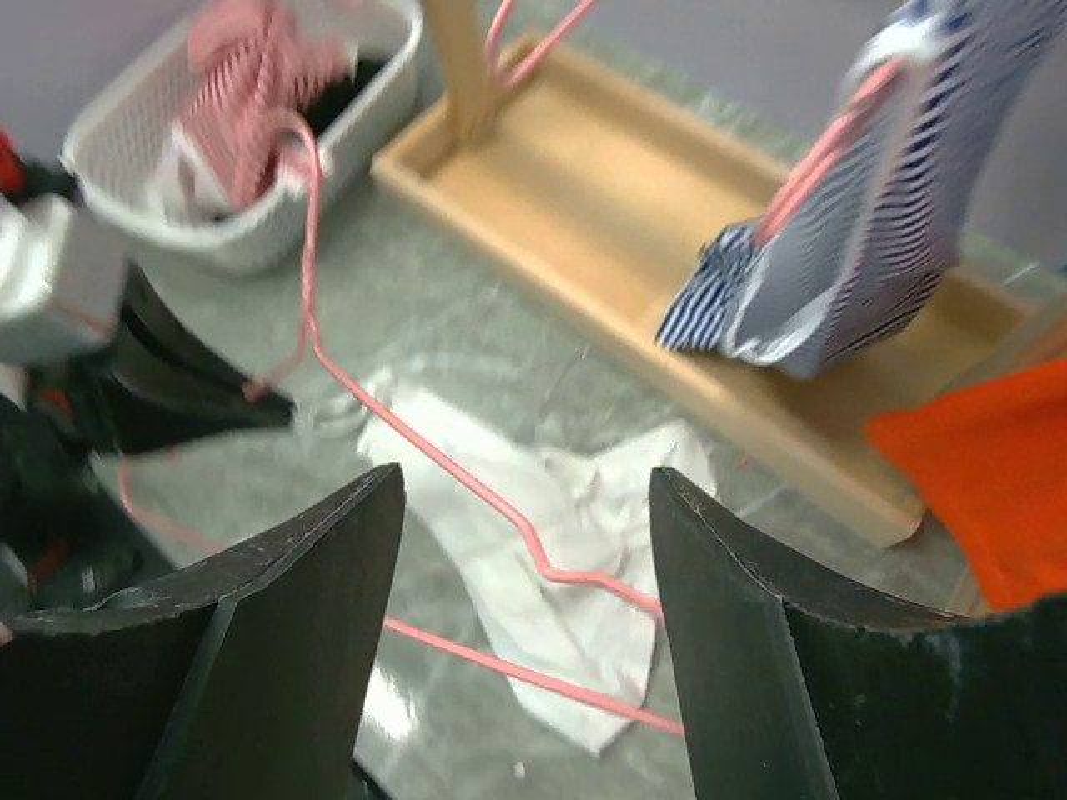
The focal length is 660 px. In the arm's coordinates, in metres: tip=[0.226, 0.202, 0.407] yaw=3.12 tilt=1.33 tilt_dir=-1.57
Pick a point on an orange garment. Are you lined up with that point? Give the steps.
Orange garment: pixel (984, 450)
Spot straight below the gripper: (583, 642)
Error right in the image ≈ 0.214 m
Error up in the image ≈ 0.074 m
Image right, in the arm's axes = (cos(yaw), sin(yaw)) = (cos(3.12), sin(3.12)) = (-1.000, 0.022)
Image up, in the arm's axes = (-sin(yaw), cos(yaw)) = (-0.022, -1.000)
Move = error right × image right + error up × image up = 0.214 × (-1.000, 0.022) + 0.074 × (-0.022, -1.000) = (-0.216, -0.069) m
New position = tip + move = (0.226, 0.202) + (-0.216, -0.069) = (0.010, 0.133) m
Distance to move = √((-0.216)² + (-0.069)²) = 0.227 m
Lined up (within 0.02 m)? 0.227 ≥ 0.02, so no
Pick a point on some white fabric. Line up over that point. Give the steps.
White fabric: pixel (576, 634)
Spot straight below the gripper: (583, 642)
Error right in the image ≈ -0.006 m
Error up in the image ≈ 0.006 m
Image right, in the arm's axes = (cos(yaw), sin(yaw)) = (cos(3.12), sin(3.12)) = (-1.000, 0.022)
Image up, in the arm's axes = (-sin(yaw), cos(yaw)) = (-0.022, -1.000)
Move = error right × image right + error up × image up = -0.006 × (-1.000, 0.022) + 0.006 × (-0.022, -1.000) = (0.006, -0.006) m
New position = tip + move = (0.226, 0.202) + (0.006, -0.006) = (0.232, 0.196) m
Distance to move = √(0.006² + (-0.006)²) = 0.008 m
Lined up already (within 0.02 m)? 0.008 < 0.02, so yes
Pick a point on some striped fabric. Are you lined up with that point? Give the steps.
Striped fabric: pixel (857, 262)
Spot straight below the gripper: (583, 642)
Error right in the image ≈ 0.135 m
Error up in the image ≈ 0.135 m
Image right, in the arm's axes = (cos(yaw), sin(yaw)) = (cos(3.12), sin(3.12)) = (-1.000, 0.022)
Image up, in the arm's axes = (-sin(yaw), cos(yaw)) = (-0.022, -1.000)
Move = error right × image right + error up × image up = 0.135 × (-1.000, 0.022) + 0.135 × (-0.022, -1.000) = (-0.138, -0.132) m
New position = tip + move = (0.226, 0.202) + (-0.138, -0.132) = (0.088, 0.070) m
Distance to move = √((-0.138)² + (-0.132)²) = 0.191 m
Lined up (within 0.02 m)? 0.191 ≥ 0.02, so no
